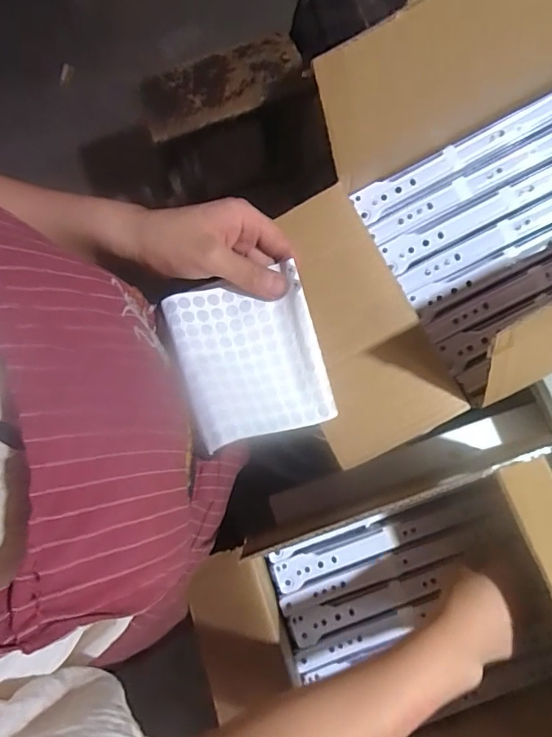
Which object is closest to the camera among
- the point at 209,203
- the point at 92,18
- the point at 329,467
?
the point at 209,203

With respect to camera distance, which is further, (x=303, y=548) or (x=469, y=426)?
(x=469, y=426)

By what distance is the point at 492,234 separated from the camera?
487 millimetres

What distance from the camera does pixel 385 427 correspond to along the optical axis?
0.436m

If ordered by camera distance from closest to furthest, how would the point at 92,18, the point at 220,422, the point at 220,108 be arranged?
the point at 220,422 < the point at 220,108 < the point at 92,18

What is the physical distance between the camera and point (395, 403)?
0.436 m

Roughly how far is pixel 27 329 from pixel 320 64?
0.275 meters

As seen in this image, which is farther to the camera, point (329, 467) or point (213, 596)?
point (329, 467)

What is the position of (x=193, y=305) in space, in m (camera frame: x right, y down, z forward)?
(-0.064, -0.049, 0.381)

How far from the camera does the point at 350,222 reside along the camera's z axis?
0.447 m

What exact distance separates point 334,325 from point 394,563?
0.953 feet

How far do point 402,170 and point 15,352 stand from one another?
41.6cm

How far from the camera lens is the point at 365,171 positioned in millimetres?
477

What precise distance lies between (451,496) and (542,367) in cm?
20.6

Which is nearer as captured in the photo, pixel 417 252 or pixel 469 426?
pixel 417 252

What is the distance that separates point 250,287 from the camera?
1.226 feet

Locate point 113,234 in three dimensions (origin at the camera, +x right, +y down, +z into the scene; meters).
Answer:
(-0.121, -0.099, 0.364)

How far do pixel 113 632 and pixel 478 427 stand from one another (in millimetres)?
489

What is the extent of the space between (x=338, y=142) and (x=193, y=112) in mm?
729

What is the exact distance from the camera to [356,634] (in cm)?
53.4

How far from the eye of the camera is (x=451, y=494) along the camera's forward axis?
550 mm

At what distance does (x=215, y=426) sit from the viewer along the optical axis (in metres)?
0.331

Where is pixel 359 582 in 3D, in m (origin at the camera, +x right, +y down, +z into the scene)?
(0.094, 0.240, 0.549)
